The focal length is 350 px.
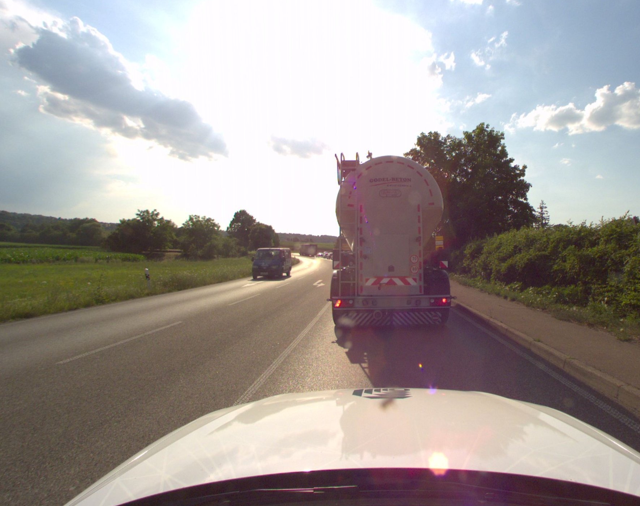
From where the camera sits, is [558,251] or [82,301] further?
[82,301]

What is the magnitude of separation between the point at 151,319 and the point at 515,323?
8.60m

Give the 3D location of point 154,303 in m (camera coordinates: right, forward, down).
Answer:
(-5.21, 12.41, 1.64)

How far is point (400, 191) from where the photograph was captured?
732 cm

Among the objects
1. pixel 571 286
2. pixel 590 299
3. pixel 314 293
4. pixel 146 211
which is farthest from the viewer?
pixel 146 211

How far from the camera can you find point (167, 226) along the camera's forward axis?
81.1m

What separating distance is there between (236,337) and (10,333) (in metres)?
4.82

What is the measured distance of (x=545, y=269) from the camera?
9944 millimetres

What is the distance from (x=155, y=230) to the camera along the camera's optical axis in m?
79.1

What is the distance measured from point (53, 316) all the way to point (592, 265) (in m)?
13.9

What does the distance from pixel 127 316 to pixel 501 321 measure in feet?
30.2

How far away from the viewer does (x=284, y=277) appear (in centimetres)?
2539

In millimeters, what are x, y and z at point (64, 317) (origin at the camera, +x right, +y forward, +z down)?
(-6492, 10329, 1637)

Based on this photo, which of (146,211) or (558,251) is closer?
(558,251)

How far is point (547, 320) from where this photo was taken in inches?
266

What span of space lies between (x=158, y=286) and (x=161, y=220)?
6849 cm

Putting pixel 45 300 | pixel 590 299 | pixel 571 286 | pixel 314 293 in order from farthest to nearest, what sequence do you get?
1. pixel 314 293
2. pixel 45 300
3. pixel 571 286
4. pixel 590 299

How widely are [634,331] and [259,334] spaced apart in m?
6.84

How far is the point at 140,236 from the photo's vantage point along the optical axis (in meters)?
73.3

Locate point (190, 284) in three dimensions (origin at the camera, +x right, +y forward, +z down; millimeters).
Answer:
(-6222, 18689, 1521)

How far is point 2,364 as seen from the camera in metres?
5.89

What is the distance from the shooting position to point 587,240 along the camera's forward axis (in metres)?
8.87

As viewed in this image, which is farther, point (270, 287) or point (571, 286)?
point (270, 287)
